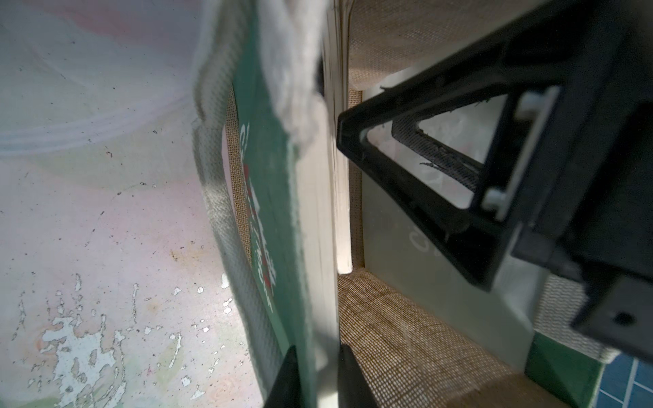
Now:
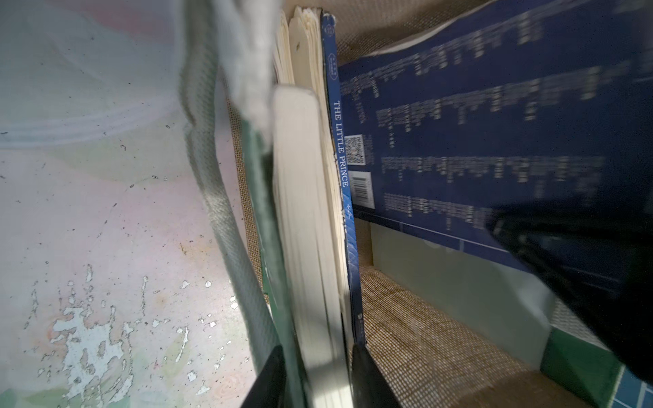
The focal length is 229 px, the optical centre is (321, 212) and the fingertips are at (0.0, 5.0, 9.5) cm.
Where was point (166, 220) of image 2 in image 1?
[156, 227]
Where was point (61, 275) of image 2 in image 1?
[48, 285]
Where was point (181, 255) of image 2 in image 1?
[172, 262]
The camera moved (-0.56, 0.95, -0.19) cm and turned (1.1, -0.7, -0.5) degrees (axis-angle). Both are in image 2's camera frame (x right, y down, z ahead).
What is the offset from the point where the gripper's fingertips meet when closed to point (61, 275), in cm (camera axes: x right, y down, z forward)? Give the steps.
Match in image 1: (48, 285)
Lens distortion: small
Without the rotation = (48, 285) rotated by (-1.1, 0.7, 0.5) degrees = (52, 286)
Shift in y = 286 - 275 = 11 px
Pixels from centre = 286 - 212 = 74 px
Depth = (focal length * move down - pixels from centre * move ahead) / shift = (229 * 0.95 - 74 * (-0.19)) / 11 = (217.55 - (-14.06)) / 11 = 231.61 / 11 = 21.1 cm
Right of the camera ≈ -24.1 cm
Down from the camera ≈ 5.4 cm
From the fingertips = (right, down, depth) - fingertips = (-24.1, 5.4, 21.1) - (0.0, 5.0, 9.5) = (-24.1, 0.4, 11.6) cm
Would the fingertips close on that exact spot? no
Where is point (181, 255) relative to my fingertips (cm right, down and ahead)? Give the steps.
Match in image 1: (172, 262)
Lens distortion: small, but non-square pixels can throw off triangulation
Depth by eye ≈ 25.0 cm
Right of the camera ≈ -15.3 cm
Down from the camera ≈ 4.4 cm
From the fingertips = (right, down, depth) - fingertips = (-15.3, 4.4, 25.0) - (0.0, 5.0, 9.5) = (-15.3, -0.6, 15.5) cm
Would the fingertips close on that exact spot? no
